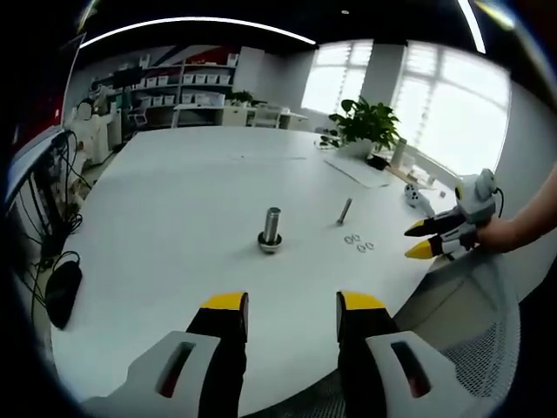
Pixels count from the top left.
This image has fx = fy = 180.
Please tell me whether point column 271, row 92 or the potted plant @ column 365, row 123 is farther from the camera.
point column 271, row 92
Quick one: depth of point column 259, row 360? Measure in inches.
5.6
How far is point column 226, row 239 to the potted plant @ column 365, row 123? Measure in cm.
92.6
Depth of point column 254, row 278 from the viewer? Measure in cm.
23.2
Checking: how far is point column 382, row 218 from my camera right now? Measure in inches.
17.5
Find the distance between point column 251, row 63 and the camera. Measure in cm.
361.3
